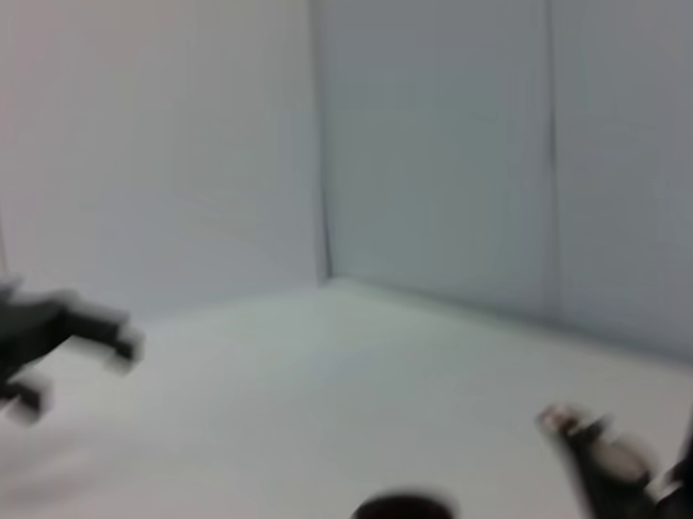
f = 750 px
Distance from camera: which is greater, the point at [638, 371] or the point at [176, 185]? the point at [176, 185]
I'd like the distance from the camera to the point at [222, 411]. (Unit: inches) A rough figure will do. 24 in
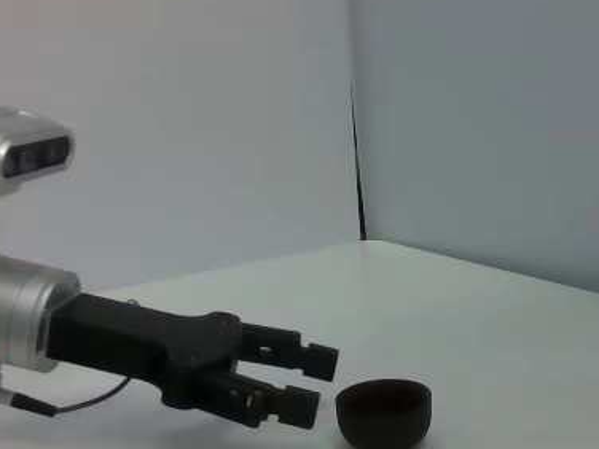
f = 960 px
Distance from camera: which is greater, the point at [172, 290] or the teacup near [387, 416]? the point at [172, 290]
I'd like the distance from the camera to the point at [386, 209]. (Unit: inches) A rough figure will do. 40 in
